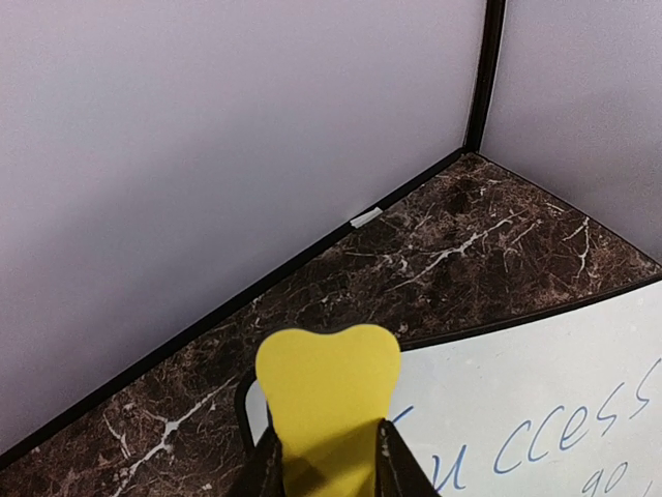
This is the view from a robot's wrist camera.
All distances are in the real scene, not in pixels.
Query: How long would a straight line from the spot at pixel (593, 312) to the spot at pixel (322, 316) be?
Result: 33.2 cm
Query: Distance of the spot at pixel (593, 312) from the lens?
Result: 16.8 cm
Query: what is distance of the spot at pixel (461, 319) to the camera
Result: 43.6 cm
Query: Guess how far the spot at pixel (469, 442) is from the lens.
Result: 16.9 cm
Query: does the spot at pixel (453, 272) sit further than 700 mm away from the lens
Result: No
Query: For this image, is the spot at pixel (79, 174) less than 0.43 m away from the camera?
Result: Yes
